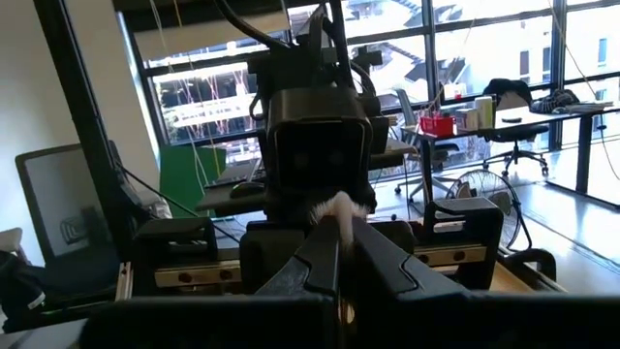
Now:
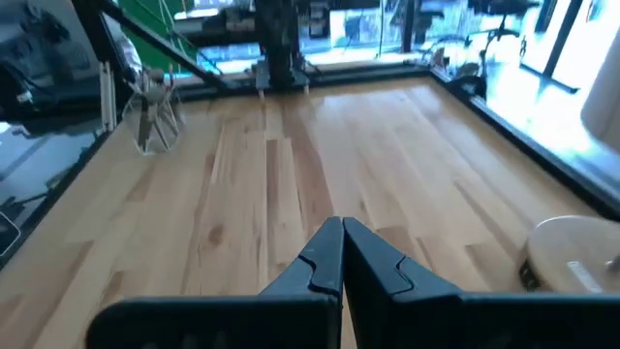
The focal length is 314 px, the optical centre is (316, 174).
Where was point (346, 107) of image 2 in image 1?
hidden
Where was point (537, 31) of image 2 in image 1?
[552, 149]
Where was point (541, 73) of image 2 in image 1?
[573, 190]
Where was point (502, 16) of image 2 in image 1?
[513, 142]
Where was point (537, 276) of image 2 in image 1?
out of view
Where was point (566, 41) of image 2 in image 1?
[589, 158]
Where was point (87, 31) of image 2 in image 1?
[112, 234]
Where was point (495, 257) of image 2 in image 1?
out of view
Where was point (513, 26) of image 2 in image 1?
[527, 148]
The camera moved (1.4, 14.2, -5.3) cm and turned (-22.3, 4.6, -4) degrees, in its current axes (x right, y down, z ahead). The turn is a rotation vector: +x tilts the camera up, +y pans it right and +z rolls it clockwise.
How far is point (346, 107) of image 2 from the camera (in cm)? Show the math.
Match in image 1: hidden, so can't triangulate
Estimated depth ≈ 67.1 cm
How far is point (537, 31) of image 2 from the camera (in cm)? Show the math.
Match in image 1: (552, 149)
Lens distortion: small
Without the rotation = (552, 149) rotated by (22.3, -4.6, 4) degrees = (541, 38)
Shift in y = 38 - 31 = 7 px, too small to triangulate
Estimated depth ≈ 354.9 cm
